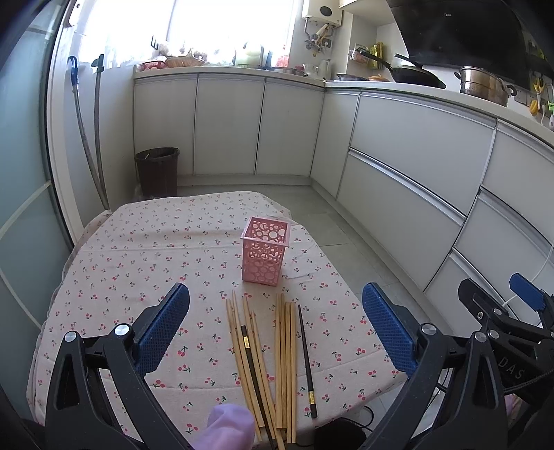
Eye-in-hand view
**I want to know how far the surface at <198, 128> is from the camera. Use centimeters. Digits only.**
111

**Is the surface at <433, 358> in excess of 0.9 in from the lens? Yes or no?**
Yes

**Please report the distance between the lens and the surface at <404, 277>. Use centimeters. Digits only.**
76

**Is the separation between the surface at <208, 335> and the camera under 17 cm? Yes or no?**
No

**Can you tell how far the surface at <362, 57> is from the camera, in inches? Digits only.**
46

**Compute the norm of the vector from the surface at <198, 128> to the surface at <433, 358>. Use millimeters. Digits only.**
1332

